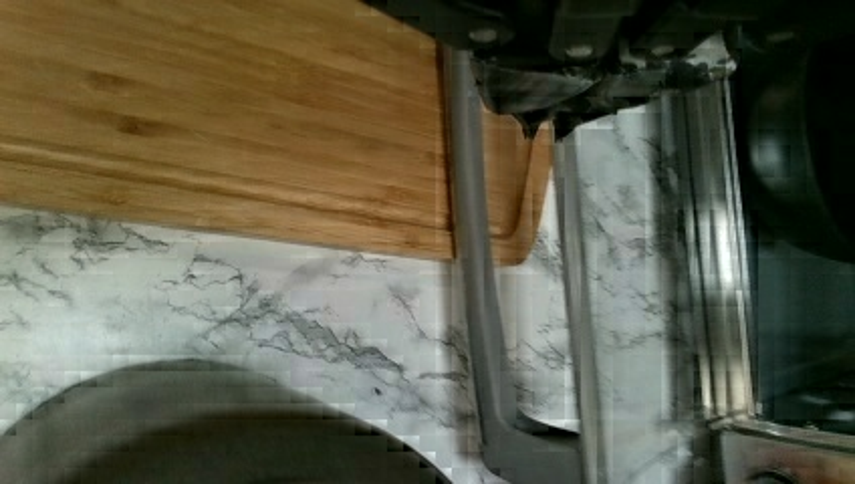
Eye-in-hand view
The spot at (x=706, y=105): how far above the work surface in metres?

0.042

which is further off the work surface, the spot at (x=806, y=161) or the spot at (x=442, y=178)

spot at (x=806, y=161)

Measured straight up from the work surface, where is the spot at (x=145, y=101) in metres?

0.018

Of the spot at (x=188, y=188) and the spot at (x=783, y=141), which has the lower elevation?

spot at (x=188, y=188)

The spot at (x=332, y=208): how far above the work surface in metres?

0.019

